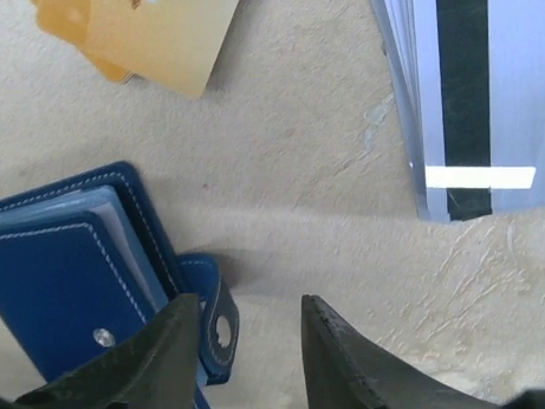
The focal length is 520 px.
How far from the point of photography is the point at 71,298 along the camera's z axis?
174 mm

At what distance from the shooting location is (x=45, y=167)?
0.600ft

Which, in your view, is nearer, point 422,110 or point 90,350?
point 422,110

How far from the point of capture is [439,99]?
145 mm

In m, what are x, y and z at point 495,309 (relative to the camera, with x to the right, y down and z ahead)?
(0.083, 0.039, 0.191)

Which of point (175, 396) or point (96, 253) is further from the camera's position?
point (96, 253)

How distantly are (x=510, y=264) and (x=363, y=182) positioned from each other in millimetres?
61

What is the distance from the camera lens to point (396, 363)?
0.093 m

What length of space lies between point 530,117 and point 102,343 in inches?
6.18

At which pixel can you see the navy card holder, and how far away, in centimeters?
[49, 272], 17.1 centimeters

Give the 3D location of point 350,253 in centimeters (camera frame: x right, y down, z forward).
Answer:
(2.8, 1.8, 18.7)

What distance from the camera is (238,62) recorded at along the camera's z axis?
6.36 inches

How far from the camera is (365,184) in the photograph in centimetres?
17.5

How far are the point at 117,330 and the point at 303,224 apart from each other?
7.5 cm

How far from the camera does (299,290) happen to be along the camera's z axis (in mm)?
196

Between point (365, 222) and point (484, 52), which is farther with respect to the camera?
point (365, 222)

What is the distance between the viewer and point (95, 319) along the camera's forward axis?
0.177 metres

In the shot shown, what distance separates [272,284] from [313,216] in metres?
0.033
